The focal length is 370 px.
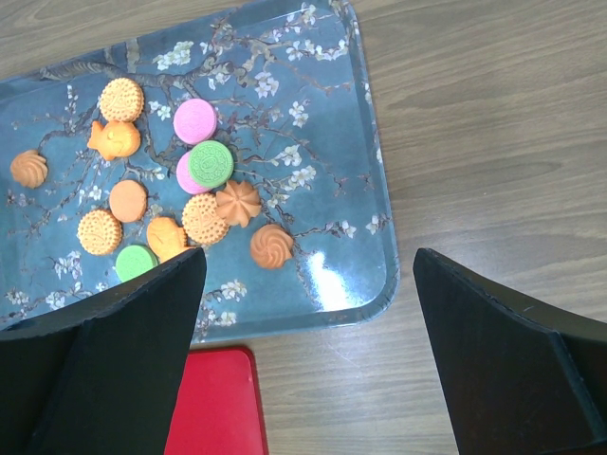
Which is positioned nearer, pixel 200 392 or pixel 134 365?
pixel 134 365

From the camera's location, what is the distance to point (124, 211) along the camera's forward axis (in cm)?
37.5

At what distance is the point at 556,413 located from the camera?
0.219 feet

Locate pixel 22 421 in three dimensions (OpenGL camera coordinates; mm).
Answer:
(-48, -32, -61)

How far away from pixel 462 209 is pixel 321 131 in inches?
5.68

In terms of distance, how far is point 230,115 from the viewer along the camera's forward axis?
0.357m

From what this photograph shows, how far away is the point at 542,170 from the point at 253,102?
263mm

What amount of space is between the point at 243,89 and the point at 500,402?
33.7 cm

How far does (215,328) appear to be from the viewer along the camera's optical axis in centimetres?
36.1

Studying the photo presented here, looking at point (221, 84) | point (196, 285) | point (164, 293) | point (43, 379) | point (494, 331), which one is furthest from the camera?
point (221, 84)

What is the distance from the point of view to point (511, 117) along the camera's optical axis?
31.4cm

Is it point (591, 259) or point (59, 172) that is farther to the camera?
point (59, 172)

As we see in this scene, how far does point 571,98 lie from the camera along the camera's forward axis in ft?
1.000

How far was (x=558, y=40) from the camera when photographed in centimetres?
30.6

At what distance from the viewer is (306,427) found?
1.142 ft

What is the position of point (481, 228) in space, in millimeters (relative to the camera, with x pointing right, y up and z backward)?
(150, 1, -320)

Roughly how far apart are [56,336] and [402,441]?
13.39 inches
